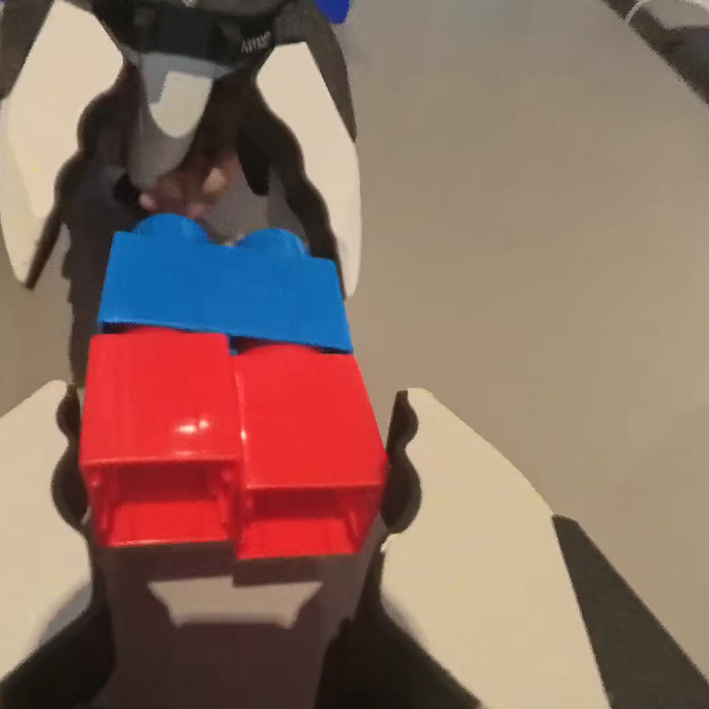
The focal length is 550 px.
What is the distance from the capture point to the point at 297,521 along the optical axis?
4.72 inches

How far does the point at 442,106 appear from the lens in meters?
0.411

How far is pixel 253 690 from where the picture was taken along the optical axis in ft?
0.502

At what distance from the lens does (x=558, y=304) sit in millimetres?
288

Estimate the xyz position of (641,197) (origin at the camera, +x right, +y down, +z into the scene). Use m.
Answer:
(0.146, -0.080, 0.356)

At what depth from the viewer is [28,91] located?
0.534 feet

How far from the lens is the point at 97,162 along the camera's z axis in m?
0.333

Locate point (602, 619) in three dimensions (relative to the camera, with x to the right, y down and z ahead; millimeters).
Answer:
(31, 35, 76)

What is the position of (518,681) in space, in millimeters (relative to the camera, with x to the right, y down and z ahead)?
(18, 38, 65)

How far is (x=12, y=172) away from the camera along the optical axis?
0.155 meters

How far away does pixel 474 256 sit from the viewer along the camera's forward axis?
0.306 metres

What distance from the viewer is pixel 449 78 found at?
439 millimetres
